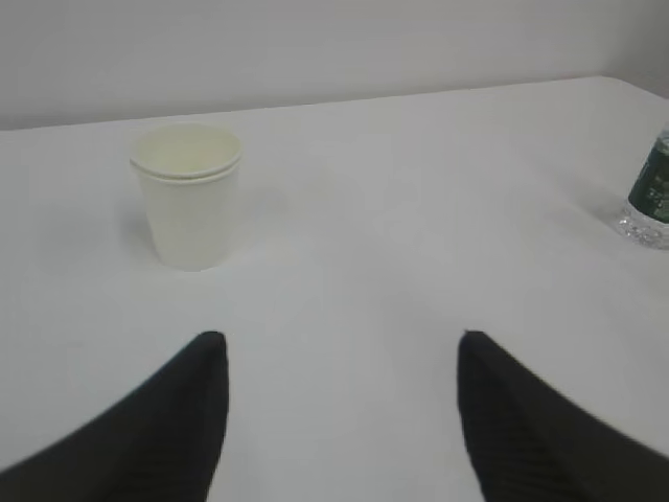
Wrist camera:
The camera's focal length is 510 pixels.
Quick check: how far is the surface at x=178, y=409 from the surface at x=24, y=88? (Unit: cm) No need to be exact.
Approximately 53 cm

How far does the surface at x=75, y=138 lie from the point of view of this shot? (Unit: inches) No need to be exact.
Approximately 20 in

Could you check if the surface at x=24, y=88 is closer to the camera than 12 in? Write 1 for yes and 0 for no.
0

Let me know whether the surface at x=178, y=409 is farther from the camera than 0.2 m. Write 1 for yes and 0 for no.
0

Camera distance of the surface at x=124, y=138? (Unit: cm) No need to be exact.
Approximately 52 cm

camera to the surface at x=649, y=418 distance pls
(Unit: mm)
Approximately 302 mm

